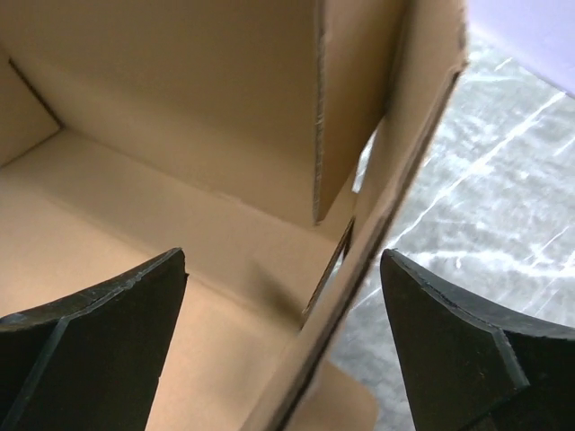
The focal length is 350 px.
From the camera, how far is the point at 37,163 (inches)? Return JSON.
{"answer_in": 10.9}
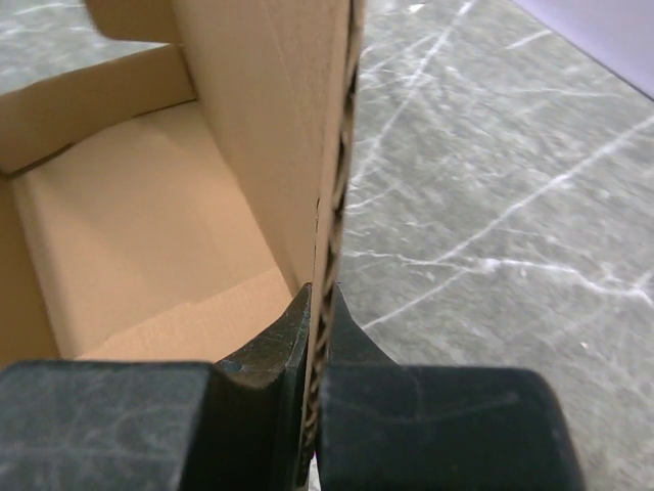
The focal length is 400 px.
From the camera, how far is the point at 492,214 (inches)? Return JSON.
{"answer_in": 14.5}
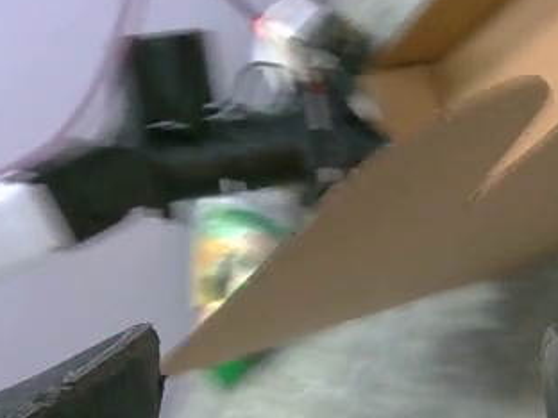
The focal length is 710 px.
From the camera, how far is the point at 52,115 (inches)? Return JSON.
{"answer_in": 33.1}
